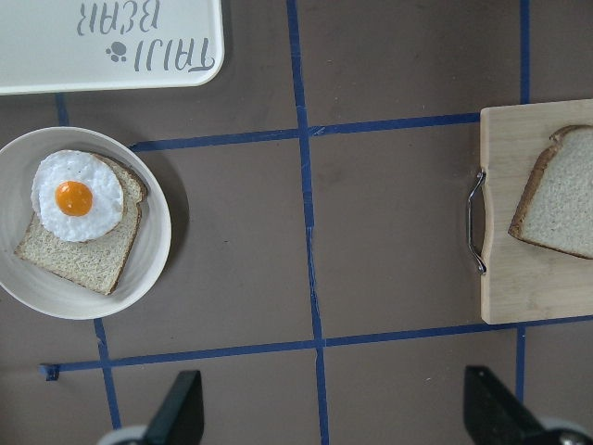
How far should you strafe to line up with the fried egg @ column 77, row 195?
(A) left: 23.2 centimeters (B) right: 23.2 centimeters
A
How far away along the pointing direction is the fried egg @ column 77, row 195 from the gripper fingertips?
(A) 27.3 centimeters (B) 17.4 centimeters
A
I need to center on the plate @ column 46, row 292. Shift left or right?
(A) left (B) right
A
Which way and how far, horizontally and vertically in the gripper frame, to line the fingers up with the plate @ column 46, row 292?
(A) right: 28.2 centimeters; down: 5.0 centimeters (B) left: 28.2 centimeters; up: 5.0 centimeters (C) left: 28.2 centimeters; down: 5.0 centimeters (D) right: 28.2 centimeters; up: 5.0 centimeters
C
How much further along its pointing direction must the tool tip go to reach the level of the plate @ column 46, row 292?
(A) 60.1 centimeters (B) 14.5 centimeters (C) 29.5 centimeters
C
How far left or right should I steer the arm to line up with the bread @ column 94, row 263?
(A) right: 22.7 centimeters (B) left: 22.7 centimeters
B
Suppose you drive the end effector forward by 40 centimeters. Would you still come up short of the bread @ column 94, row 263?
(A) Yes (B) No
B
